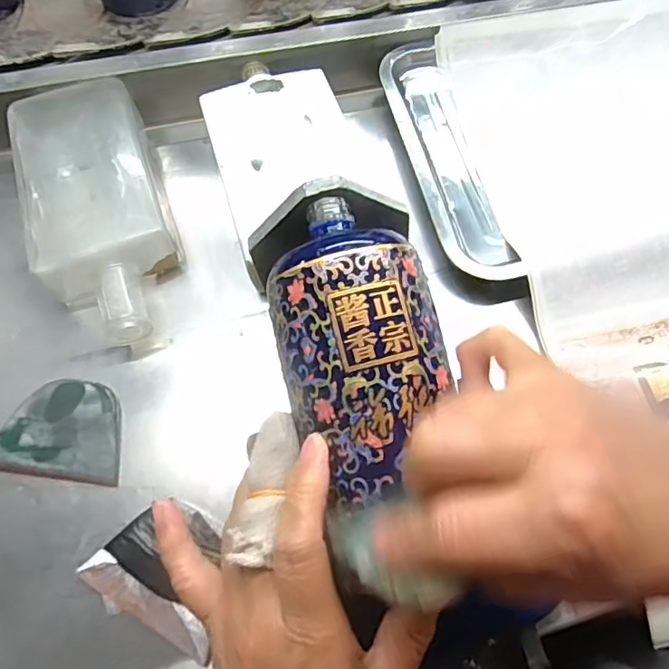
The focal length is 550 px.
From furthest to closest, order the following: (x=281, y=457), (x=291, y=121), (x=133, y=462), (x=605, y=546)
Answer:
(x=291, y=121) → (x=133, y=462) → (x=281, y=457) → (x=605, y=546)

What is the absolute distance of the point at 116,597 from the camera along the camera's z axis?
0.349 meters

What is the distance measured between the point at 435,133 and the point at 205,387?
0.280 metres

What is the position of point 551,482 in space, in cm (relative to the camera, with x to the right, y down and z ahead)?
(6.9, 4.5, 17.4)

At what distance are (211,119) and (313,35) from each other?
0.459ft

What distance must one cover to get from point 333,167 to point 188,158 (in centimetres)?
14.7

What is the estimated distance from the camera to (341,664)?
24.0 cm

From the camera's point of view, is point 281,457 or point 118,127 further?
point 118,127

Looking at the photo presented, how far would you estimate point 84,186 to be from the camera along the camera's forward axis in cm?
41.3

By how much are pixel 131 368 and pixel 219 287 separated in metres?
0.083

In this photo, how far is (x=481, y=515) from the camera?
0.591 feet

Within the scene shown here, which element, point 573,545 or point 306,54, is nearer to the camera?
point 573,545

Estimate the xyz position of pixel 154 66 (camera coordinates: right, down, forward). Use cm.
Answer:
(-15.3, -23.2, 46.8)

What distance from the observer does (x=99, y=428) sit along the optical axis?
0.384 meters

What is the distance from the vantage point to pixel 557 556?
172mm

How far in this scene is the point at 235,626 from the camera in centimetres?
25.6

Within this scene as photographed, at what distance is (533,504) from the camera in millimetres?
174

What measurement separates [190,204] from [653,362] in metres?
0.375

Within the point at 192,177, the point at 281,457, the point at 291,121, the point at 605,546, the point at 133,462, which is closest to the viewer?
the point at 605,546

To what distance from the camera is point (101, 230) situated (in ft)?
1.321

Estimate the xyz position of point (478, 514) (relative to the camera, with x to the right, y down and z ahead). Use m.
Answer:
(0.047, 0.055, 0.180)

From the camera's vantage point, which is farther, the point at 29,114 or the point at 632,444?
the point at 29,114

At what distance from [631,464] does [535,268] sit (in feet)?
0.756
